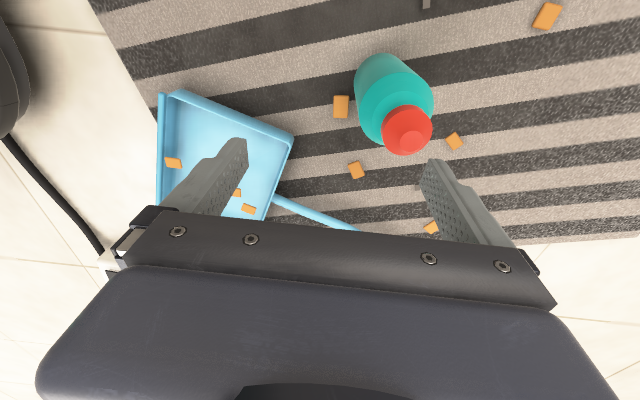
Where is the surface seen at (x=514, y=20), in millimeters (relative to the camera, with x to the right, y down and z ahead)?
(214, -197, 282)

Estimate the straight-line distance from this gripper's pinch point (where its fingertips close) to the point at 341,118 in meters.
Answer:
0.217

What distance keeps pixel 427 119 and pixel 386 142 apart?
32 mm

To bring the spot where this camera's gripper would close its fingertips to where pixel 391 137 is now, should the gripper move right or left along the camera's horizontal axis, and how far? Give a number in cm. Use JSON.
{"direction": "right", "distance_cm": 4.2}

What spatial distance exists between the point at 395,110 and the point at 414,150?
3.3 cm

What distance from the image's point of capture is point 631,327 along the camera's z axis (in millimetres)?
627

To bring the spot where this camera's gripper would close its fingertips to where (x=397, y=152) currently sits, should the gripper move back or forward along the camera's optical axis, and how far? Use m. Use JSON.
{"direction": "forward", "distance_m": 0.035}

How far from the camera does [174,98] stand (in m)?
0.343

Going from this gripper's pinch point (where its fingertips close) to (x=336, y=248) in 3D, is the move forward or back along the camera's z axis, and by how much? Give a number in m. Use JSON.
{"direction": "back", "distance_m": 0.090}

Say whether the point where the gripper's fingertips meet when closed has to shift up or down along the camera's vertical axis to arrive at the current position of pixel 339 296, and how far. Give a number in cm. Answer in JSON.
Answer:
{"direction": "down", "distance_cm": 4.6}

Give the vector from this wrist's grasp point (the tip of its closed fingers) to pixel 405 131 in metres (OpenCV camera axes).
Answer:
(0.049, -0.024, 0.015)

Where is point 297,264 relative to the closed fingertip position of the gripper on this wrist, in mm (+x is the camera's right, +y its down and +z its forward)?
(-16, 41, -95)

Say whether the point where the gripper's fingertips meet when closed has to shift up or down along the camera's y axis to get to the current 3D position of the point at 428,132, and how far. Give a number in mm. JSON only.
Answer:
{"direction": "up", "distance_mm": 25}

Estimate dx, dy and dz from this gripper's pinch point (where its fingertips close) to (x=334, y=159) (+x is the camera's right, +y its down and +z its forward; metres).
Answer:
(0.013, -0.039, 0.235)

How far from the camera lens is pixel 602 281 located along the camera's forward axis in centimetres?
53.6

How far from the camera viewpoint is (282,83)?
336 millimetres

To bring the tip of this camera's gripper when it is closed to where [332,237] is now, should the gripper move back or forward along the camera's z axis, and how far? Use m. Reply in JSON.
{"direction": "back", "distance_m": 0.086}

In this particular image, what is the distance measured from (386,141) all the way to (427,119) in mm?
31

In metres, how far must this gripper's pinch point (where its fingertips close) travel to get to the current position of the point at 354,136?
0.226

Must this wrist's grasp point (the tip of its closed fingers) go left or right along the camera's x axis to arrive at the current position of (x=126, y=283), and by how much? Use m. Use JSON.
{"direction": "left", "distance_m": 0.053}
